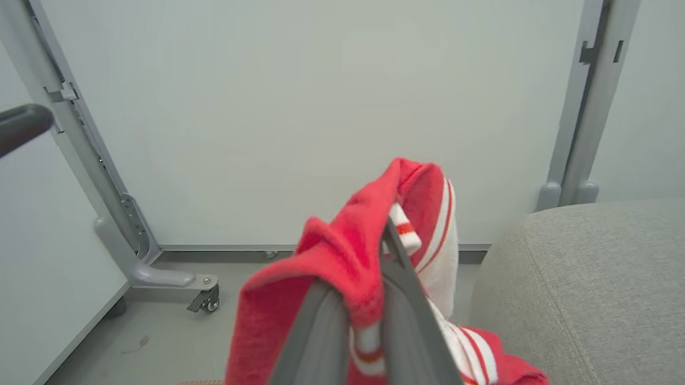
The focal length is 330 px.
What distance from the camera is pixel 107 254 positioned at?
0.691 meters

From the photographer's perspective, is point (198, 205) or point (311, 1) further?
point (198, 205)

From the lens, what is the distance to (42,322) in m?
0.558

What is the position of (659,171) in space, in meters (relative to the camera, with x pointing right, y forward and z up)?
(0.605, 0.574, 0.041)

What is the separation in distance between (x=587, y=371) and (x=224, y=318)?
68.1 centimetres

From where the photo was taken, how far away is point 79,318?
624mm

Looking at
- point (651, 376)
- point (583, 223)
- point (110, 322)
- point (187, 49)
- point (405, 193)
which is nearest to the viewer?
point (405, 193)

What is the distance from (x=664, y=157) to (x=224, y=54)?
0.836m

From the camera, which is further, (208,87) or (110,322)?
(110,322)

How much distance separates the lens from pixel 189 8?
1.818 feet

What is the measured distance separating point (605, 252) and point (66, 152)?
0.845 m

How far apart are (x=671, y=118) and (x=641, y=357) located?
542mm

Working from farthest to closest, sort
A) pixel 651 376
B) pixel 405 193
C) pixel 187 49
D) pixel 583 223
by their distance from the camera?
pixel 187 49, pixel 583 223, pixel 651 376, pixel 405 193

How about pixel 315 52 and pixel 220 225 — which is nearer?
pixel 315 52

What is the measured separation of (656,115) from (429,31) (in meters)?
0.428

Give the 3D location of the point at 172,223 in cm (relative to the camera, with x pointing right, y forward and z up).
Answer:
(-42.5, 81.7, -7.9)

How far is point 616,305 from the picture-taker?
0.251m

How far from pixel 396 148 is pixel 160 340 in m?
0.642

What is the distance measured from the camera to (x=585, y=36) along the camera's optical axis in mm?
494

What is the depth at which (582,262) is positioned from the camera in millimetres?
300

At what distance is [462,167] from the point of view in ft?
2.078

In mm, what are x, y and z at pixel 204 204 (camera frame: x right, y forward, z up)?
(-324, 771, -28)

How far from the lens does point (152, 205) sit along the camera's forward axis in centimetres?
79.5
